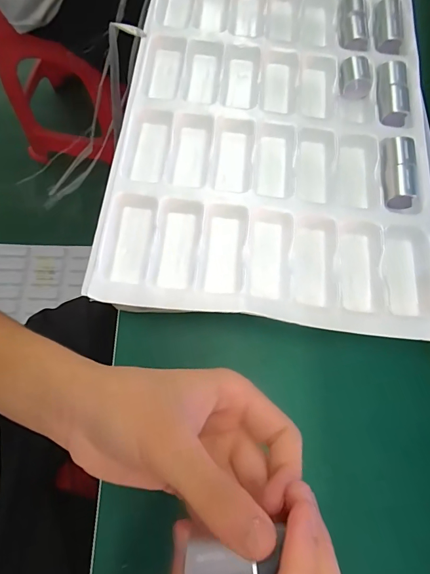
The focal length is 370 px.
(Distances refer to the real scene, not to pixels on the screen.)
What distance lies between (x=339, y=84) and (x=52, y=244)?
0.908 meters

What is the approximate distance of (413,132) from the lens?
0.393 m

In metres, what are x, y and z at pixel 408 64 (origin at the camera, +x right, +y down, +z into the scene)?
(0.222, -0.256, 0.423)

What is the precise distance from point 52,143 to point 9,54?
0.242 metres

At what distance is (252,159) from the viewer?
37.7 centimetres

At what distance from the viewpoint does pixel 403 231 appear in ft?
1.195

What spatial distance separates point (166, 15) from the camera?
1.486 feet

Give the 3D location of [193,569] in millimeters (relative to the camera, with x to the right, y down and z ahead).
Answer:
(-10, 125, 167)

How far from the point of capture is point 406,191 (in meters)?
0.367

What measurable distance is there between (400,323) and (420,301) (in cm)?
3.3

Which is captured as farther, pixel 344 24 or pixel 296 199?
pixel 344 24

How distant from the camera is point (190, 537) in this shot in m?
0.177

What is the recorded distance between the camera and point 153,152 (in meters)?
0.388

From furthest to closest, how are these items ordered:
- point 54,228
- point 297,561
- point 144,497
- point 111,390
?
point 54,228
point 144,497
point 111,390
point 297,561

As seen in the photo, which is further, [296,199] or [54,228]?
[54,228]

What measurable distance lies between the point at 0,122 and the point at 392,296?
1.211 m

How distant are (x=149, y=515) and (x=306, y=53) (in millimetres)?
505

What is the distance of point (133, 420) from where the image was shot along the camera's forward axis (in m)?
0.181

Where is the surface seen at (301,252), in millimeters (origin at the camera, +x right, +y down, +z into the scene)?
(84, -34, 361)

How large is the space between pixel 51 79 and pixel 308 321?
1.299m

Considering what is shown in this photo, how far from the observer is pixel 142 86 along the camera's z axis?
0.408 metres

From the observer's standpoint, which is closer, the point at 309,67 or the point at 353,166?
the point at 353,166

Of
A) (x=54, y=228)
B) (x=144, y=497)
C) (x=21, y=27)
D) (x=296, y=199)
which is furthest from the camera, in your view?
(x=54, y=228)
